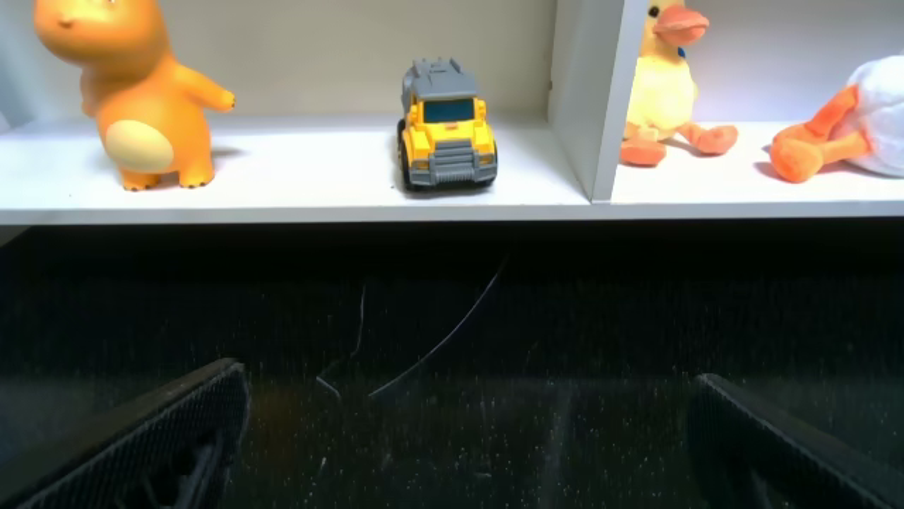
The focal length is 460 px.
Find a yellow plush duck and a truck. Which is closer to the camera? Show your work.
Yellow plush duck: at (664, 92), depth ≈ 32.8 cm
Truck: at (444, 132), depth ≈ 28.8 cm
Compare the depths: 28.8 < 32.8
Answer: truck
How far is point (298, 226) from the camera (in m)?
0.462
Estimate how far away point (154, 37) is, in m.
0.279
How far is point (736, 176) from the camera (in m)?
0.312
